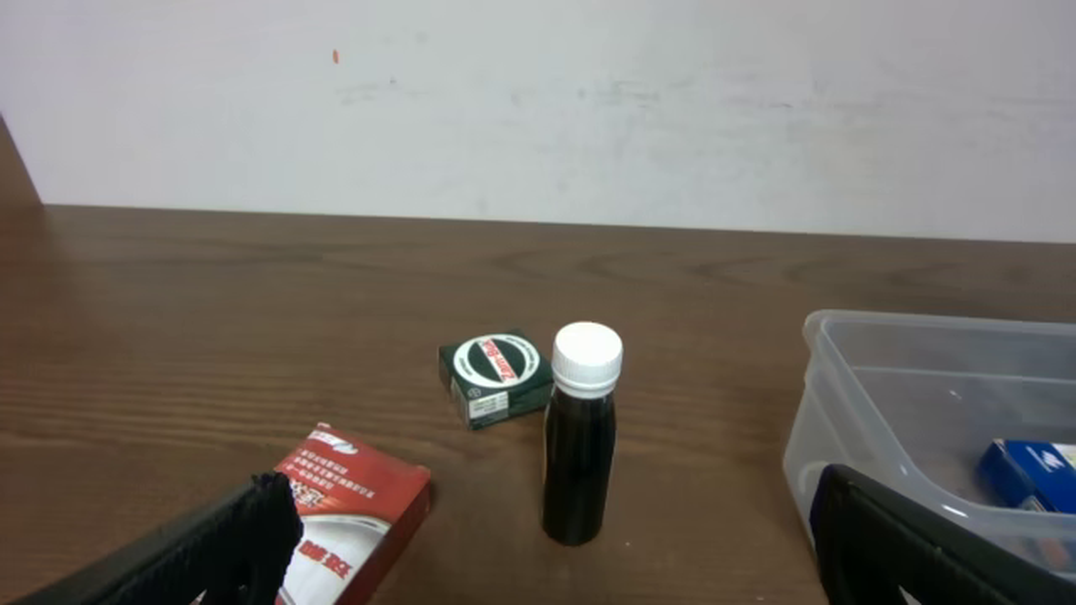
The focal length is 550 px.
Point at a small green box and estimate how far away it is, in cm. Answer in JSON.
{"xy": [495, 368], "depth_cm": 35.1}
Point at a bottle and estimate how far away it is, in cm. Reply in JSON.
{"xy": [589, 350], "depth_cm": 22.9}
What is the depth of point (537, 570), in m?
0.263
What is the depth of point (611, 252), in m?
0.567
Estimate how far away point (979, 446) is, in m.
0.322
